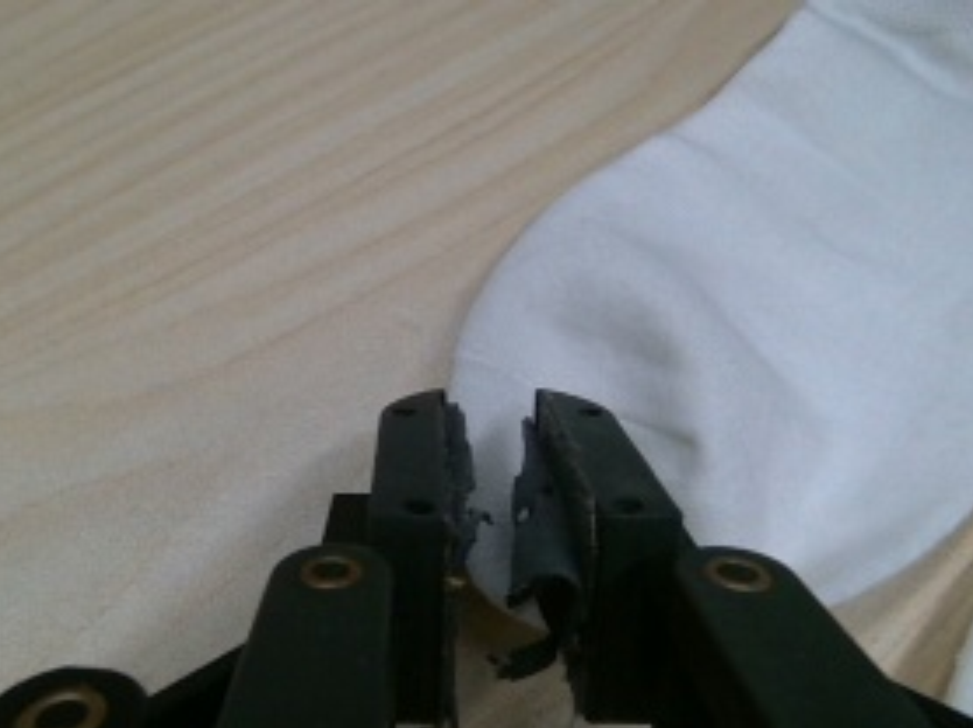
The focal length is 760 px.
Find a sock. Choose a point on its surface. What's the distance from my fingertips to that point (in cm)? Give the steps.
Where the fingertips would meet: pixel (492, 470), depth ≈ 11.4 cm
Sock: pixel (827, 285), depth ≈ 13.6 cm
Forward = object depth − fingertip depth = 13.6 − 11.4 = 2.2 cm
Right of the fingertips ≈ 6.2 cm
Down from the fingertips ≈ -3.2 cm
Distance = √(forward² + right² + down²) = √(2.2² + 6.2² + (-3.2)²) = 7.3 cm
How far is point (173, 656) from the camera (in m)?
0.103
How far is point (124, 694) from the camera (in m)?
0.060
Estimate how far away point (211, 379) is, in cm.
12.2
